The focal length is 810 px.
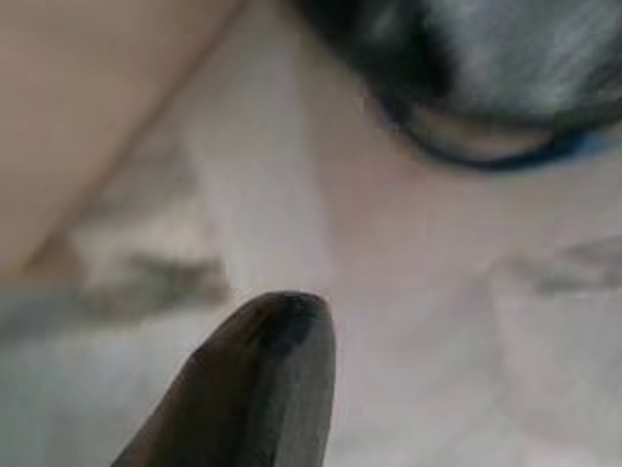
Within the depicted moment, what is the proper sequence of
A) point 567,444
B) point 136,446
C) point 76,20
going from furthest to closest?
point 567,444, point 76,20, point 136,446

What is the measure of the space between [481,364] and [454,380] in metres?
0.027

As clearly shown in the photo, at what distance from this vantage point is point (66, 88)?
1.770ft

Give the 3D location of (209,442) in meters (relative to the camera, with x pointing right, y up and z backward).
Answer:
(-0.008, -0.017, -0.067)

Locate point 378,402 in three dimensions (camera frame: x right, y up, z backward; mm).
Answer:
(58, -143, -678)

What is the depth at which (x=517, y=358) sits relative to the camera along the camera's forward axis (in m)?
0.631

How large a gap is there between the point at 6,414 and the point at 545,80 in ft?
2.200

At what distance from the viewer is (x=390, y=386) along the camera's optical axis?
0.674m

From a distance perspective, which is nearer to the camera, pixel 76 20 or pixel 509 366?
pixel 76 20

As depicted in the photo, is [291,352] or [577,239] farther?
[577,239]

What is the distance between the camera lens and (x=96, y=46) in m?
0.526

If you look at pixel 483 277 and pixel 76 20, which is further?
pixel 483 277

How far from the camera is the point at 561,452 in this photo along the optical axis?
0.611 meters

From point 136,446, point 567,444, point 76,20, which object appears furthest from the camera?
point 567,444

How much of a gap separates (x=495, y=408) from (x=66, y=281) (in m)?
0.430

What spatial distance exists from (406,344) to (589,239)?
17.5cm

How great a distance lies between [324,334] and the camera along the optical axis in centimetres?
9.7

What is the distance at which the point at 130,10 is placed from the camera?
1.710 ft

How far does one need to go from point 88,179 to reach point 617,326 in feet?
1.408

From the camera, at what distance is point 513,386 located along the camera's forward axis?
0.631 m

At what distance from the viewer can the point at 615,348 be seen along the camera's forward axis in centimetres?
60.0

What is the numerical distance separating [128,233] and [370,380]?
0.949 ft

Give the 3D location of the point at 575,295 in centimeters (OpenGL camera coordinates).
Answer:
(20.9, -4.9, -61.5)
